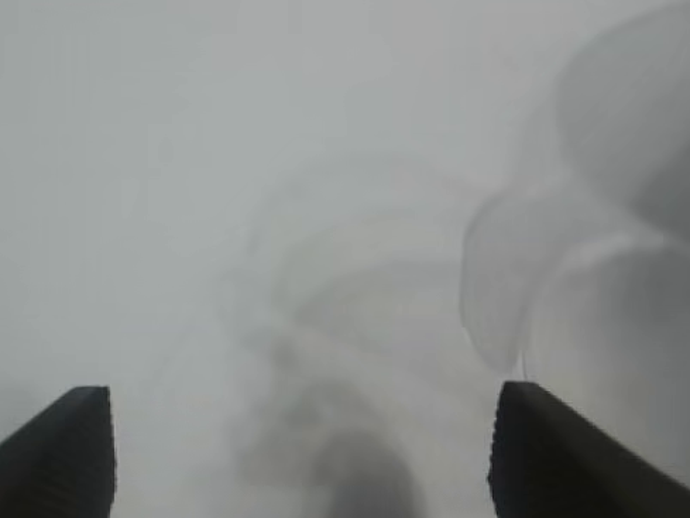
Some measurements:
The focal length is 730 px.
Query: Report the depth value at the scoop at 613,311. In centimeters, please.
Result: ~19.7 cm
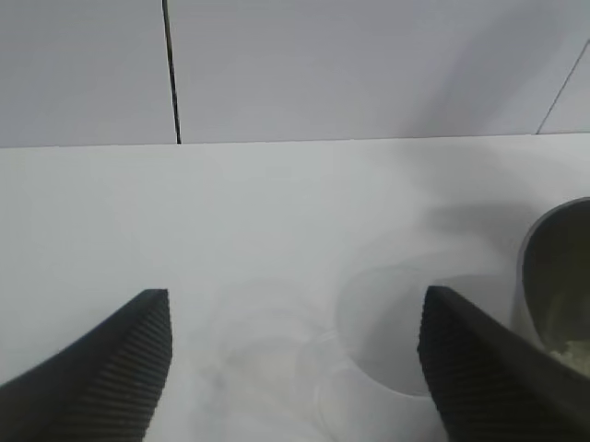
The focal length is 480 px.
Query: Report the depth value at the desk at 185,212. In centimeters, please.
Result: ~38.8 cm
